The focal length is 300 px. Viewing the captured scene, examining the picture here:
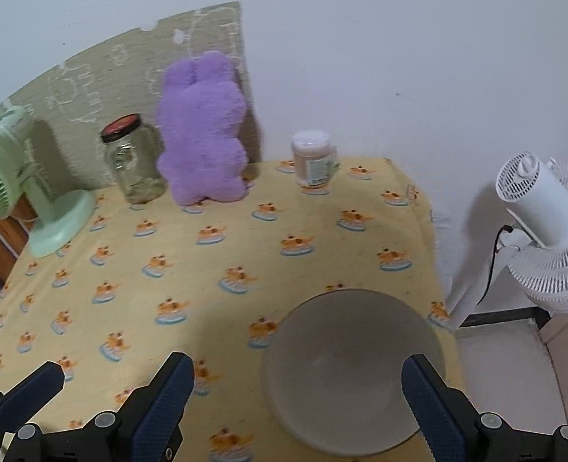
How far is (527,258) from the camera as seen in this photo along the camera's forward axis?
1.338 feet

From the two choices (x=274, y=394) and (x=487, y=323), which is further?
(x=487, y=323)

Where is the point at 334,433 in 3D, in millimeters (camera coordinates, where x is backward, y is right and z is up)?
(-159, 31, -127)

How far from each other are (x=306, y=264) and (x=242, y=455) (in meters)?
0.212

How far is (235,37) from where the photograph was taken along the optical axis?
37.8cm

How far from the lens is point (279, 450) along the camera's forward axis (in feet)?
0.663

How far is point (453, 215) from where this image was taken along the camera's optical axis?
588 millimetres

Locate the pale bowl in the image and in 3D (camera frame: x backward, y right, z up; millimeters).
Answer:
(351, 370), at (-225, 55, -113)

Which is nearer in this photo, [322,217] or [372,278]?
[372,278]

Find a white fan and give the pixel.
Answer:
[560,233]

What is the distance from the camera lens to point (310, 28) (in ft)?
1.206

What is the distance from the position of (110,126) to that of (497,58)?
2.066ft

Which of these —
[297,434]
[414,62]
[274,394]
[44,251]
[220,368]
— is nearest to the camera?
[297,434]

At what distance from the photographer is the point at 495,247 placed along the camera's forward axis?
1.410 feet

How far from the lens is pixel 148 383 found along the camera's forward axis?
0.256 metres

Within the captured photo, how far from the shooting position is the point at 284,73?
0.420 metres

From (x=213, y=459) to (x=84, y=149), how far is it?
0.571m

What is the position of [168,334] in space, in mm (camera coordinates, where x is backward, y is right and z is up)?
(-295, -125, -107)

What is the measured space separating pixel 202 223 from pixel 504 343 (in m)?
1.148
